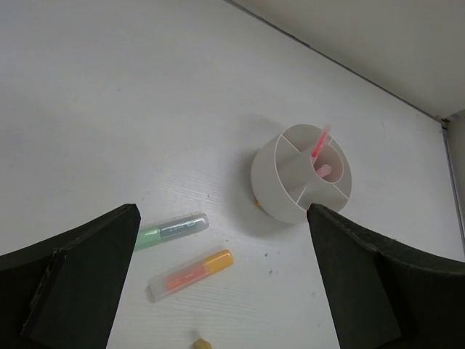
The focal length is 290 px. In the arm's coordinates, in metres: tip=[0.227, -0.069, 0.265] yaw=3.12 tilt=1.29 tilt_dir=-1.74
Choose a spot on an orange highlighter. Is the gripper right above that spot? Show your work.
Orange highlighter: at (162, 286)
Spot straight below the gripper: (145, 256)
Offset right in the image ≈ 0.024 m
Offset up in the image ≈ -0.038 m
Image right, in the arm's axes = (cos(yaw), sin(yaw)) = (cos(3.12), sin(3.12)) = (-1.000, 0.022)
Image up, in the arm's axes = (-sin(yaw), cos(yaw)) = (-0.022, -1.000)
Move = offset right × image right + offset up × image up = 0.024 × (-1.000, 0.022) + (-0.038) × (-0.022, -1.000) = (-0.023, 0.039) m
Target = tip + move = (0.227, -0.069) + (-0.023, 0.039) = (0.204, -0.030) m
Distance to move = √((-0.023)² + 0.039²) = 0.045 m
Lined up (within 0.02 m)? 0.045 ≥ 0.02, so no
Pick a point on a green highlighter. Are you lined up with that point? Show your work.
Green highlighter: at (152, 235)
Spot straight below the gripper: (145, 256)
Offset right in the image ≈ 0.004 m
Offset up in the image ≈ 0.024 m
Image right, in the arm's axes = (cos(yaw), sin(yaw)) = (cos(3.12), sin(3.12)) = (-1.000, 0.022)
Image up, in the arm's axes = (-sin(yaw), cos(yaw)) = (-0.022, -1.000)
Move = offset right × image right + offset up × image up = 0.004 × (-1.000, 0.022) + 0.024 × (-0.022, -1.000) = (-0.005, -0.024) m
Target = tip + move = (0.227, -0.069) + (-0.005, -0.024) = (0.222, -0.093) m
Distance to move = √((-0.005)² + (-0.024)²) = 0.025 m
Lined up (within 0.02 m)? 0.025 ≥ 0.02, so no
